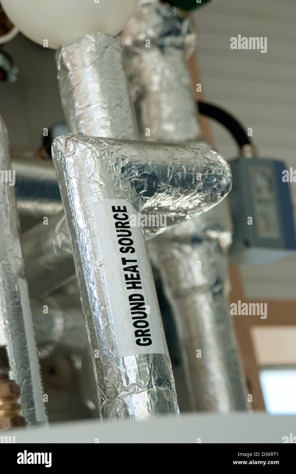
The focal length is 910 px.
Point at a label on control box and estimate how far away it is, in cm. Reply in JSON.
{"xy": [264, 202], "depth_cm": 138.5}
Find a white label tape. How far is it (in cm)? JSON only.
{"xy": [127, 280], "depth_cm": 88.9}
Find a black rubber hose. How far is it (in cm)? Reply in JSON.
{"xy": [225, 121], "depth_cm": 142.6}
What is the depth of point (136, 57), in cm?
132.5
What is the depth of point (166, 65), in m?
1.312
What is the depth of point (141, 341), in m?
0.877
